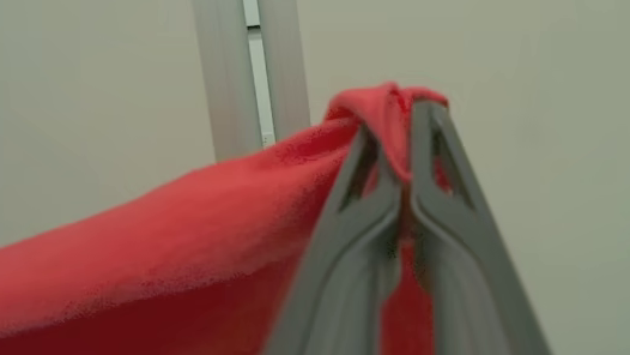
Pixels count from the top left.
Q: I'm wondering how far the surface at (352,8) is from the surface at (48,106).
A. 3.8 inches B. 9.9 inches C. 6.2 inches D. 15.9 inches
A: B. 9.9 inches
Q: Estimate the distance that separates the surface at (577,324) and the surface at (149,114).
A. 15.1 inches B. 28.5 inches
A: A. 15.1 inches
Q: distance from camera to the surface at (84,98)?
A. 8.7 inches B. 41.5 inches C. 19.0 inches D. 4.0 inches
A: C. 19.0 inches
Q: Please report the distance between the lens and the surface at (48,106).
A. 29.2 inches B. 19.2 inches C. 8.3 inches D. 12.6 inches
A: B. 19.2 inches
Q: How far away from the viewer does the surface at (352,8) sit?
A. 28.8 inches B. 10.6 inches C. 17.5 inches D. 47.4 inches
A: C. 17.5 inches
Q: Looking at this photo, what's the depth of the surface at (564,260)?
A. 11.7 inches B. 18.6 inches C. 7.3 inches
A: B. 18.6 inches
